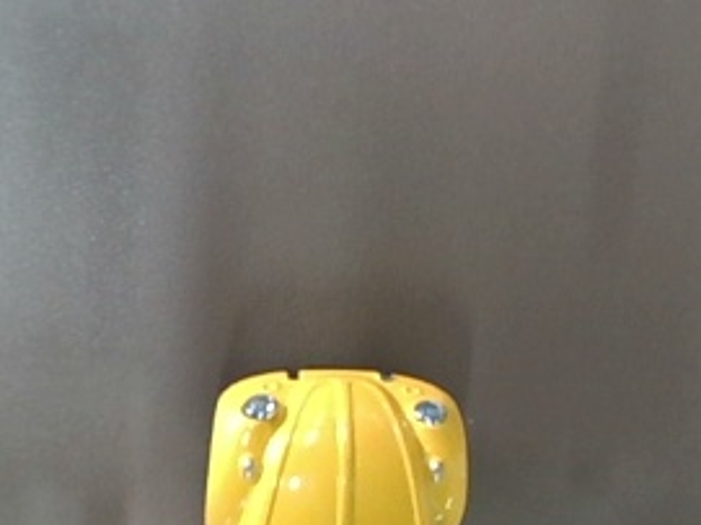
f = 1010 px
what depth is point column 278, row 239 at
Round it. Say it as you would aloud. Twenty centimetres.
what depth is point column 138, row 99 at
Round it. Say it as you would aloud. Nineteen centimetres.
what depth is point column 459, row 329 at
Round it. Say it as you would aloud. Twenty centimetres.
what depth is point column 99, row 37 at
Round it. Say it as you would aloud. Nineteen centimetres.
